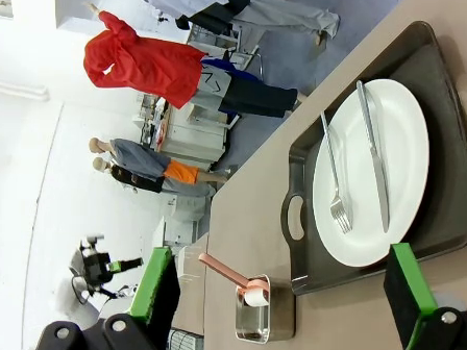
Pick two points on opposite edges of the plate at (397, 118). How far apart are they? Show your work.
True size: about 25.2 cm
Edges: (354, 265), (387, 80)
Size in pixels = sqrt((387 - 354)^2 + (265 - 80)^2) = 188 px
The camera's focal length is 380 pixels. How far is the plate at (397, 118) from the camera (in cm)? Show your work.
Depth = focal length * true size / size in pixels = 380 * 25.2 / 188 = 50.9 cm
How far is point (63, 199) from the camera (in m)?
4.490
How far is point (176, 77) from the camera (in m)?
2.523
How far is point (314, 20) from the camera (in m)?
2.622
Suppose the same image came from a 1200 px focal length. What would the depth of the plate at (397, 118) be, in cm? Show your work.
Depth = focal length * true size / size in pixels = 1200 * 25.2 / 188 = 160.9 cm
